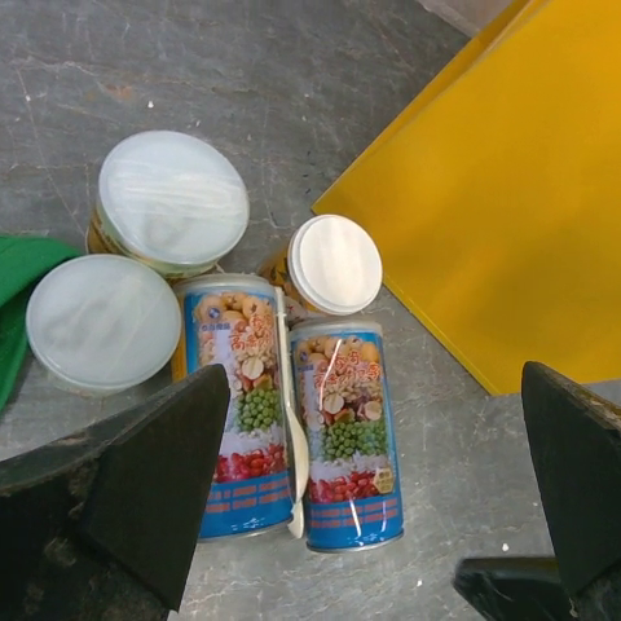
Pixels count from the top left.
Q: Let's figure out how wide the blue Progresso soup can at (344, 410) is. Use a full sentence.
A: From the image, the width of the blue Progresso soup can at (344, 410) is estimated at 5.5 cm.
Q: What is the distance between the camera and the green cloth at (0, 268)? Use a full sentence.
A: From the viewpoint of this photo, the green cloth at (0, 268) is 24.5 cm away.
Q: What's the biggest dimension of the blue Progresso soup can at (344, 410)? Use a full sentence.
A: Based on the photo, the length of the blue Progresso soup can at (344, 410) is estimated at 13.9 cm.
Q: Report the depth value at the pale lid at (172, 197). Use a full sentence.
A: Along the camera's viewing axis, the pale lid at (172, 197) is 26.0 cm out.
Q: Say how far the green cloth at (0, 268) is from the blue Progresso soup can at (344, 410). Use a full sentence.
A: The 3D distance between the green cloth at (0, 268) and the blue Progresso soup can at (344, 410) comes to 19.9 cm.
